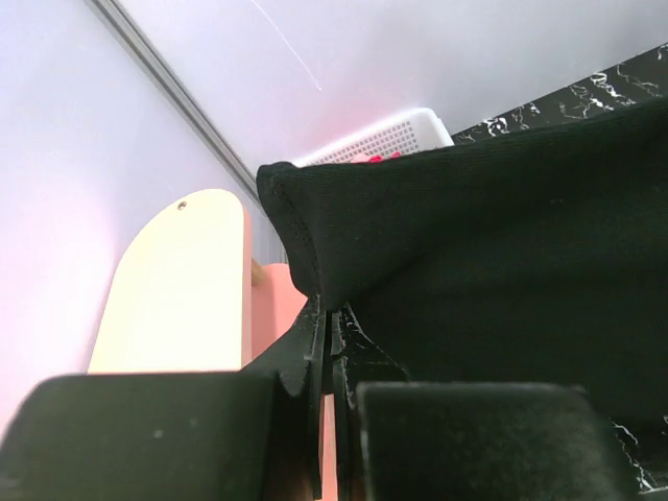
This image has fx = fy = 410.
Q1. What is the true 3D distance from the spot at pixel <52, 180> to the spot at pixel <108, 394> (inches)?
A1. 19.8

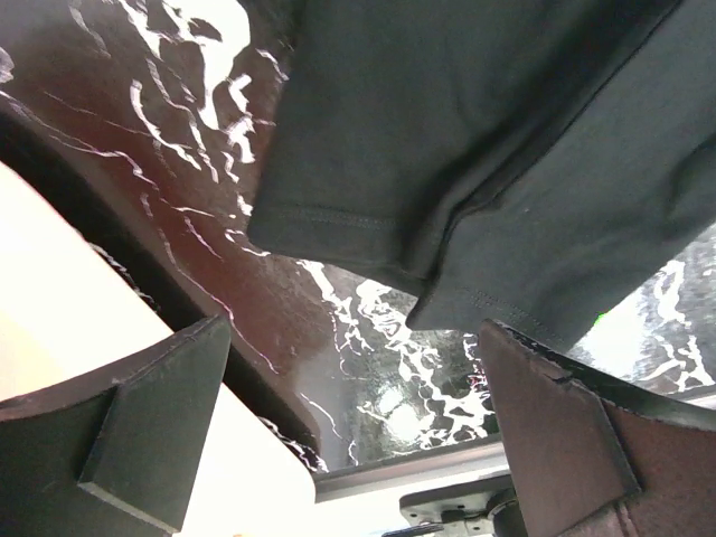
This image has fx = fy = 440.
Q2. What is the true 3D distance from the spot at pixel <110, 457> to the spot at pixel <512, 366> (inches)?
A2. 3.8

